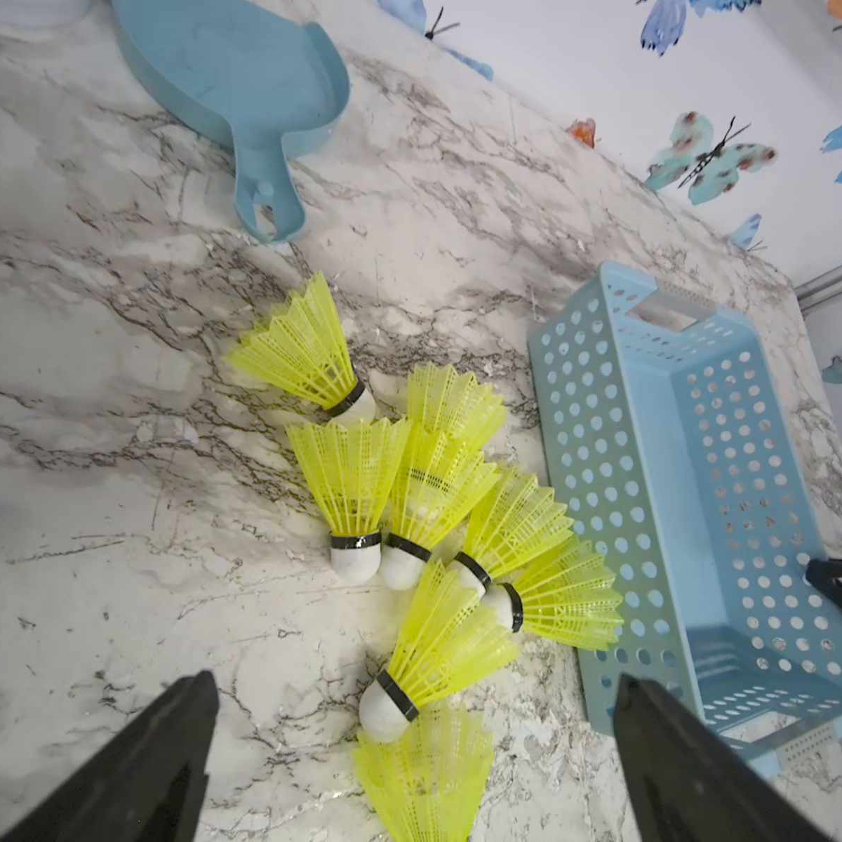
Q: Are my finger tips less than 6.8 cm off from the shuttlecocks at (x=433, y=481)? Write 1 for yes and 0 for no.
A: 0
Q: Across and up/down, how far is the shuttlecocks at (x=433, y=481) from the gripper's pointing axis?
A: right: 1.1 cm, then down: 5.2 cm
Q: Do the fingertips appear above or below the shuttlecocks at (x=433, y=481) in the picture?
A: below
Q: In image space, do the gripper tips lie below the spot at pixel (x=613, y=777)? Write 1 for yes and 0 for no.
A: 0
